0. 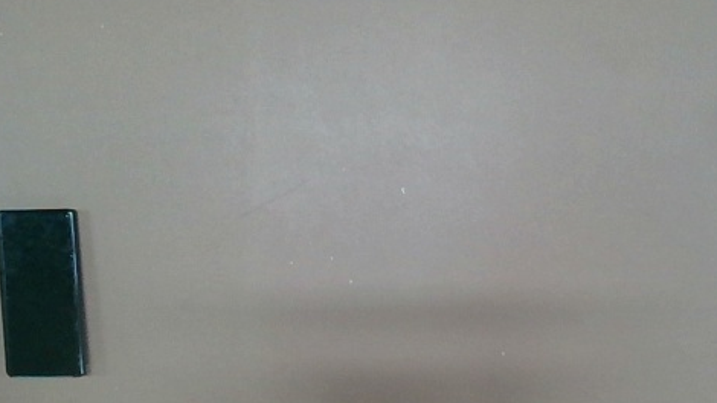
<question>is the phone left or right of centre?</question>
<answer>left</answer>
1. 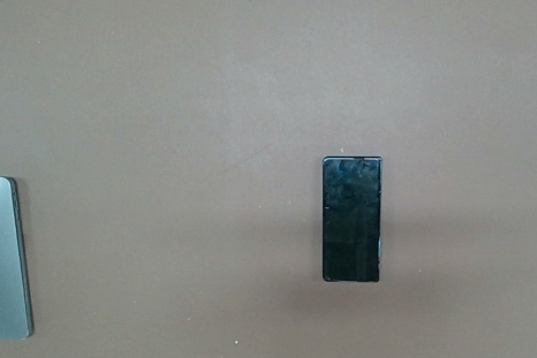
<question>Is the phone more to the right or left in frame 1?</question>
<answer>right</answer>
